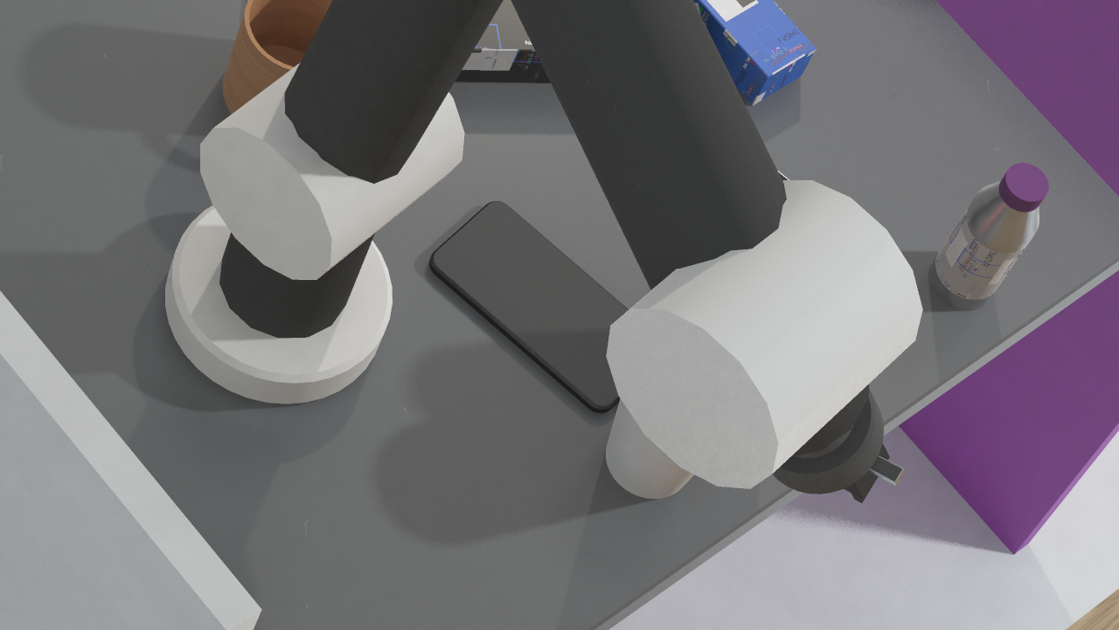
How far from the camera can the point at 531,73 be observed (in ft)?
8.113

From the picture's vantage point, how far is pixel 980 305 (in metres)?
2.481

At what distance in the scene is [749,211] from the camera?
179.7cm

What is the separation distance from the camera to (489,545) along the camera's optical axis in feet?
7.530

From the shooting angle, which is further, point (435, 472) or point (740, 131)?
point (435, 472)

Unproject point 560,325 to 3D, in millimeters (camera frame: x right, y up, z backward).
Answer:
(1, -7, -2382)

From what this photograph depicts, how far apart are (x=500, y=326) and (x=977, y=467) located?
39.89 inches

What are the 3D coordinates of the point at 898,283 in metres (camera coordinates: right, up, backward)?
(0.167, 0.015, -1.805)

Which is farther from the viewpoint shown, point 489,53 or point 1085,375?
point 1085,375

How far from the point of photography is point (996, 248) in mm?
2414

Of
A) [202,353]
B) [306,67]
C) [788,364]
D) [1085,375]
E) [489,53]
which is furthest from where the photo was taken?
[1085,375]

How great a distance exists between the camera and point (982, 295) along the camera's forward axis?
2.465 m

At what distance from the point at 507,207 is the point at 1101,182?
0.442 meters

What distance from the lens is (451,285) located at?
2380 millimetres

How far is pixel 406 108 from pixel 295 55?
394mm

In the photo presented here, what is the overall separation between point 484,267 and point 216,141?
0.958 ft

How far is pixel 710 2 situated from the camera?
2.513 meters

